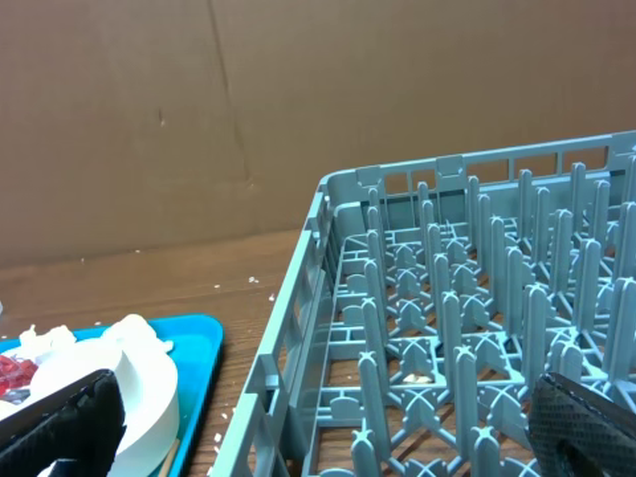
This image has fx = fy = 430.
What distance separates the spot at pixel (153, 431) from the camera?

28.4 cm

Let me know the depth of the spot at pixel (190, 270).

58.9 cm

How far back from the lens is the spot at pixel (399, 272)?

44.9 cm

How far is the spot at pixel (481, 268) from me, looking through this camera?

44.9 cm

Quick one: depth of the spot at pixel (347, 37)?

53.0 cm

Under 100 cm from the camera, the spot at pixel (229, 44)?

yes

Please tell me the depth of the spot at pixel (150, 36) as seen from the camera.

54.2 cm

Please give distance of the spot at pixel (399, 272) from the spot at pixel (481, 268).

8.7 cm

